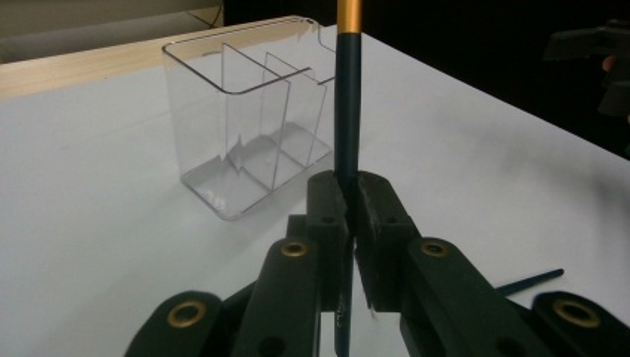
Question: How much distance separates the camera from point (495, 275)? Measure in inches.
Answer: Around 9.3 in

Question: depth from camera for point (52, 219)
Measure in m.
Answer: Around 0.199 m

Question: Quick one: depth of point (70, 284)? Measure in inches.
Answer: Around 6.9 in

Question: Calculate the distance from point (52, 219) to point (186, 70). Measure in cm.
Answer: Around 13.0 cm

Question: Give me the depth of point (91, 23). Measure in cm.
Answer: Around 125.0 cm

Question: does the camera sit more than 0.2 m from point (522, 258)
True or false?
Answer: True

